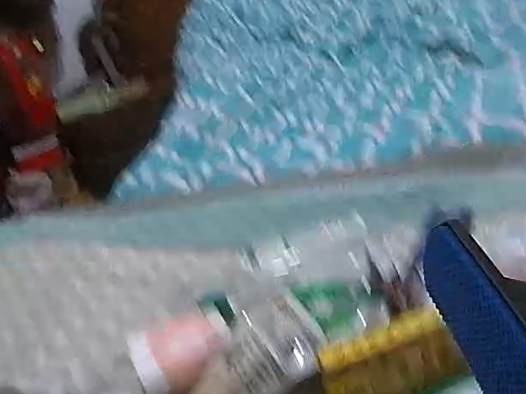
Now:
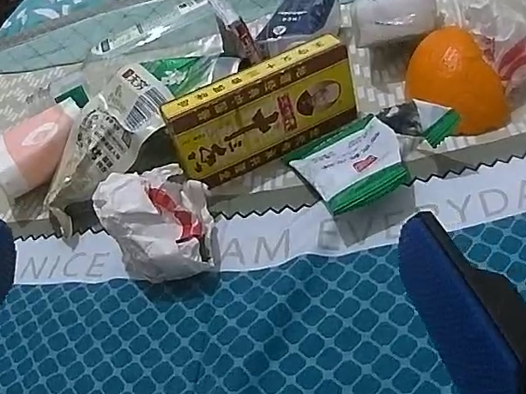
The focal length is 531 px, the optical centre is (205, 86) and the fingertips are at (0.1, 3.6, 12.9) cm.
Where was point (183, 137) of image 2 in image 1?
[333, 382]
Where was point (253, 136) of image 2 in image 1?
[394, 380]
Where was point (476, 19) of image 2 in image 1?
out of view
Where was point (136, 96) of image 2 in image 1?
[288, 328]
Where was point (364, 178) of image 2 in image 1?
out of view
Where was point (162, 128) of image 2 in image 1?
[317, 373]
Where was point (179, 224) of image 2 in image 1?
out of view
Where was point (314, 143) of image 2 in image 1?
[445, 385]
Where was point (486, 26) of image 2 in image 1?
out of view
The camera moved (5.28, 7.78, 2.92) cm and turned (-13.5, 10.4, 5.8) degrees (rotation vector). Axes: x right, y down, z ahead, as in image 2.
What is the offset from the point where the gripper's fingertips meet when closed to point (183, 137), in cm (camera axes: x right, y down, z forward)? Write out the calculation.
Same point in image 1: (333, 382)
Lens distortion: too large to triangulate
Depth by eye ≈ 30.7 cm
Right of the camera = (x − centre x) × depth ÷ focal length = (183 − 205) × 30.7 ÷ 531 = -1.3 cm
Down from the camera = (y − centre y) × depth ÷ focal length = (137 − 86) × 30.7 ÷ 531 = 2.9 cm
From the fingertips = (right, down, depth) − fingertips = (-1.3, 2.9, 30.7) − (0.1, 3.6, 12.9) = (-1.4, -0.7, 17.8) cm
Would closing now pinch that exact spot? no
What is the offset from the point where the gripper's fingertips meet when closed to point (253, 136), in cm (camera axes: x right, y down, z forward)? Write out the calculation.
Same point in image 1: (394, 380)
Lens distortion: too large to triangulate
Depth by eye ≈ 32.2 cm
Right of the camera = (x − centre x) × depth ÷ focal length = (253 − 205) × 32.2 ÷ 531 = 2.9 cm
Down from the camera = (y − centre y) × depth ÷ focal length = (136 − 86) × 32.2 ÷ 531 = 3.0 cm
From the fingertips = (right, down, depth) − fingertips = (2.9, 3.0, 32.2) − (0.1, 3.6, 12.9) = (2.8, -0.6, 19.3) cm
Would closing now pinch that exact spot? no
